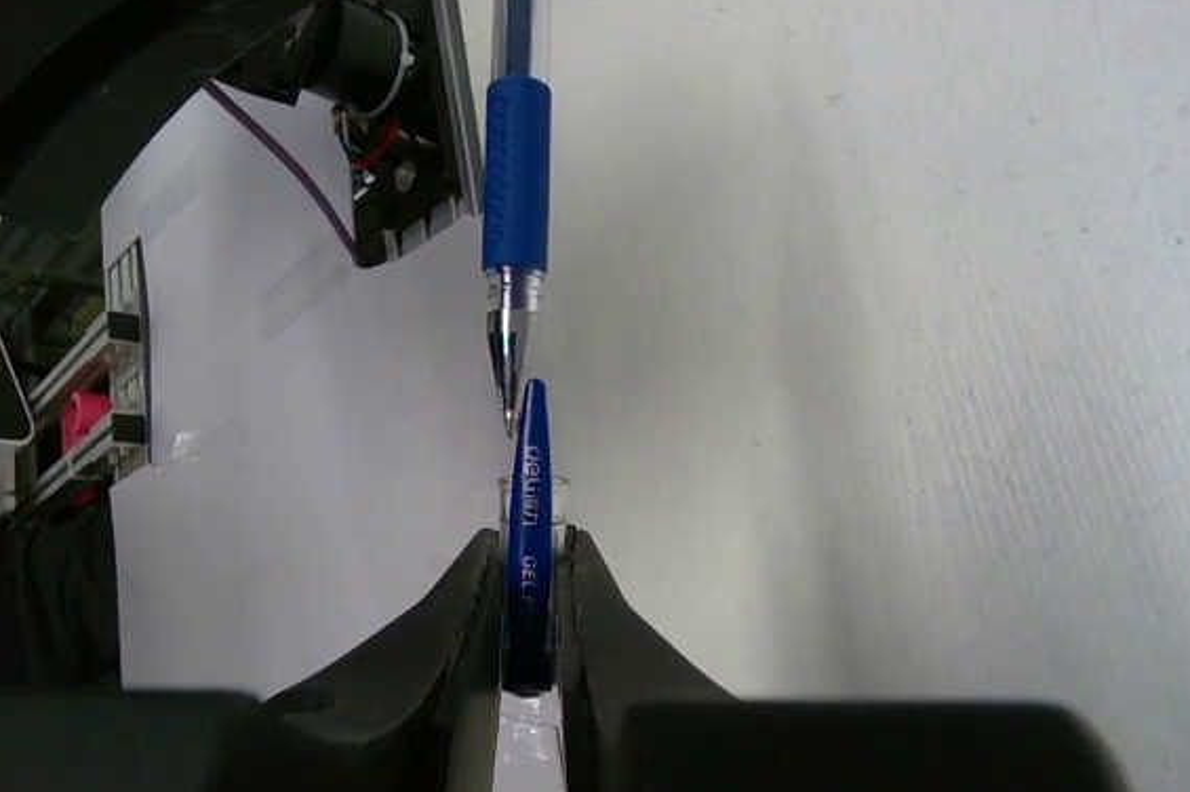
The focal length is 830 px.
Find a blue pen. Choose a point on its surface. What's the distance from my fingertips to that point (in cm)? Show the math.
Where the fingertips would meet: at (536, 551), depth ≈ 14.9 cm
Blue pen: at (531, 630), depth ≈ 12.2 cm
Ahead = object depth - fingertip depth = 12.2 - 14.9 = -2.7 cm
Right of the fingertips ≈ 0.0 cm
Down from the fingertips ≈ 0.9 cm
Straight-line distance = sqrt(ahead^2 + right^2 + down^2) = sqrt((-2.7)^2 + 0.0^2 + 0.9^2) = 2.8 cm
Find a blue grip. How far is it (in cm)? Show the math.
Position in the image: (517, 100)
Opposite edges: (515, 265), (520, 76)
Size in pixels = sqrt((520 - 515)^2 + (265 - 76)^2) = 189 px
Physical size ≈ 2.9 cm
Depth = focal length * physical size / size in pixels = 830 * 2.9 / 189 = 12.7 cm
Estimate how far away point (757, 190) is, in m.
0.357
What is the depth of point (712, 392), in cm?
36.7
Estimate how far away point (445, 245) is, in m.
0.496
